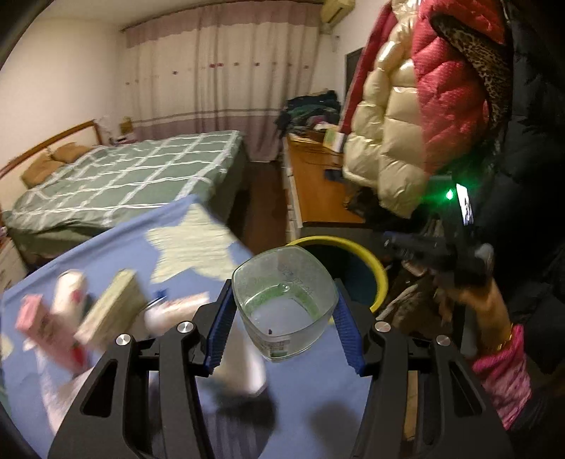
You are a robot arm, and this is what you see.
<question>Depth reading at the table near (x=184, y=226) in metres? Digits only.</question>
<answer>0.43</answer>
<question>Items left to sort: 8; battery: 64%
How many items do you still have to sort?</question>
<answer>I still have 8 items left to sort.</answer>
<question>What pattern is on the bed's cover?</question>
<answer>The bed's cover has a pattern of pale crisscrossing lines on green.</answer>
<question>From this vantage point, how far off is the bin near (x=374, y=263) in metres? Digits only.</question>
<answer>0.44</answer>
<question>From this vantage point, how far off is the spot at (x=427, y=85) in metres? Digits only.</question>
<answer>0.27</answer>
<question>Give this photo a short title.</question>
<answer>Gripper holding a clear cup in a bedroom</answer>
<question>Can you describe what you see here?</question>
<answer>My gripper is holding a clear cup above a blue surface with a star on it and several small items, in a bedroom with a bed, a wooden-topped desk, curtains and hanging puffer jackets.</answer>
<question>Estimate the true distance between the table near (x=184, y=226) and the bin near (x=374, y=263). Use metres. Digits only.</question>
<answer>0.42</answer>
